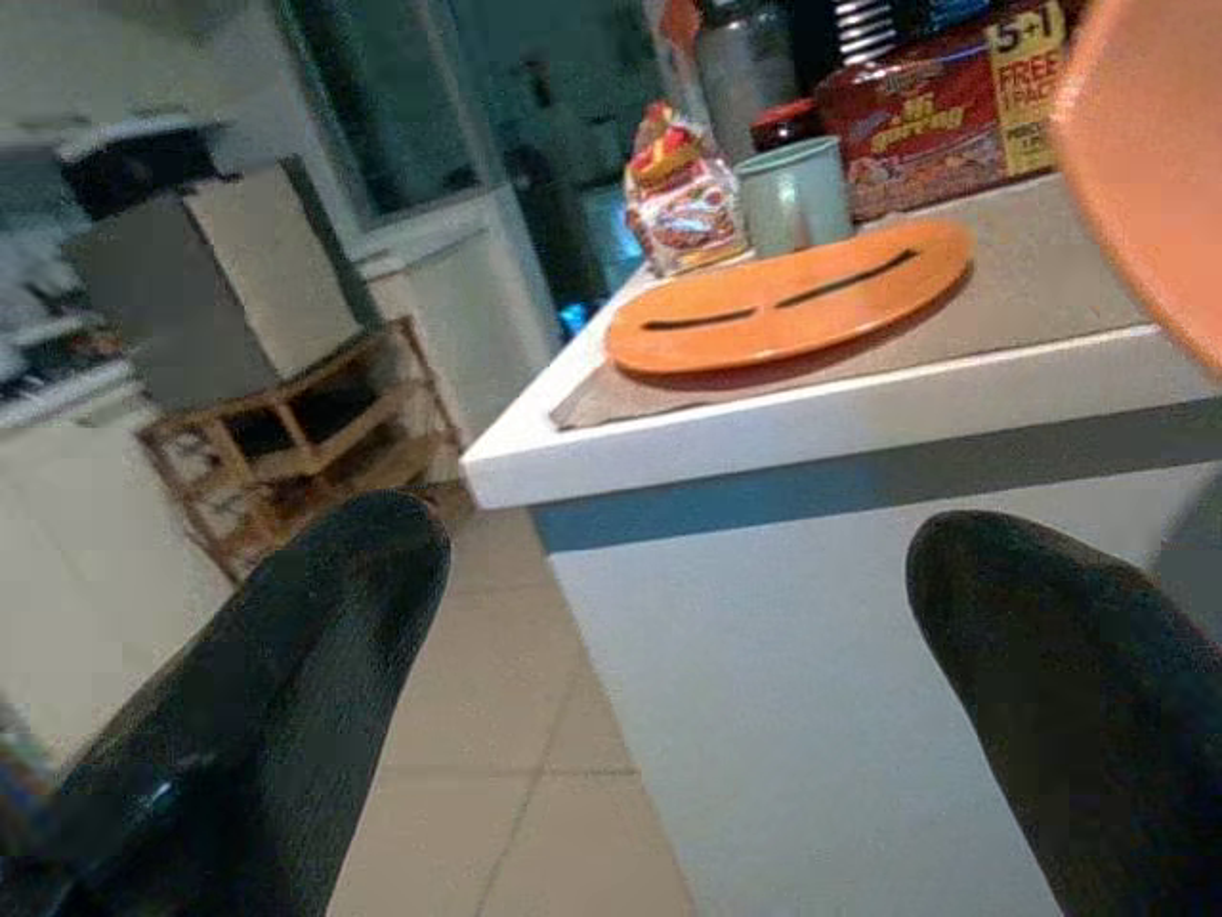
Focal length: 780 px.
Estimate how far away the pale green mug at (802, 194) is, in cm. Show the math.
Actual size ≈ 7.7 cm
Endpoints: (740, 208), (847, 184)
Size in the image = √((847 − 740)² + (208 − 184)²) = 110 px
Distance = focal length × actual size / size in the image = 780 × 7.7 / 110 = 54.6 cm
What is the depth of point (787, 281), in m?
0.502
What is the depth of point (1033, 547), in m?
0.082
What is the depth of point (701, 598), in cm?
44.0
